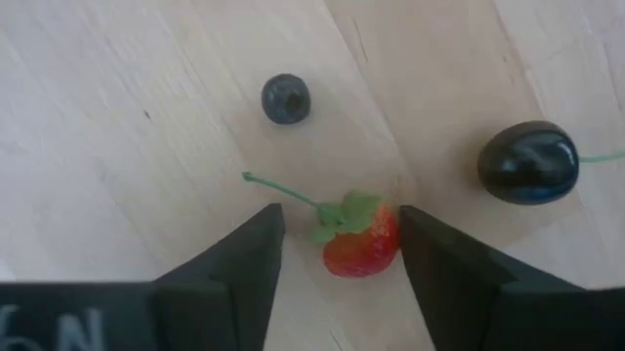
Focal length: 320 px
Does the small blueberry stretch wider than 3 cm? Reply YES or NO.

NO

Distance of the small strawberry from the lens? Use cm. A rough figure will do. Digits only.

10

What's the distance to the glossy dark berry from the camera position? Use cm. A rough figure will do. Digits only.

9

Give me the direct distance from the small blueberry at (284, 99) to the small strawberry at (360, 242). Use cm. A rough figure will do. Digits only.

5

